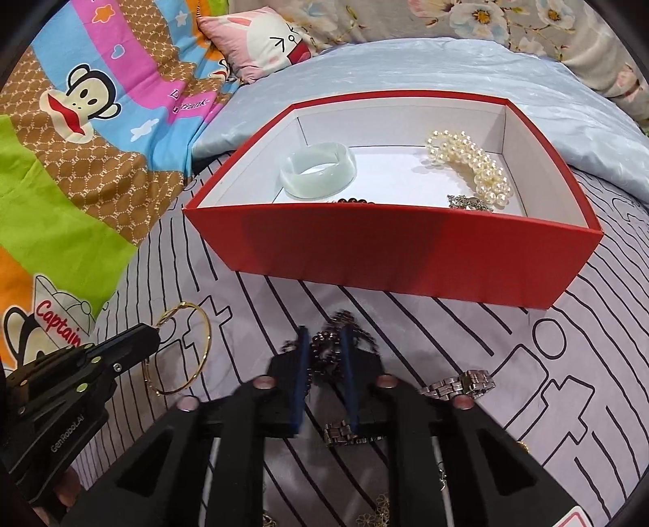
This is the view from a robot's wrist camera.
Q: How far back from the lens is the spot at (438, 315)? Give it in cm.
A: about 12.6 centimeters
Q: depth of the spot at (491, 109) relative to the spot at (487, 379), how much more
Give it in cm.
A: about 6.4 centimeters
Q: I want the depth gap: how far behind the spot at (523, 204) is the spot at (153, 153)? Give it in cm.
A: about 19.2 centimeters
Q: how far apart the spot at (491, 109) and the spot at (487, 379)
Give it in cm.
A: about 22.8 centimeters
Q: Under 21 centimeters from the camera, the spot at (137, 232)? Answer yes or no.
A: no
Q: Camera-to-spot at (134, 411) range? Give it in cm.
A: about 13.1 centimeters
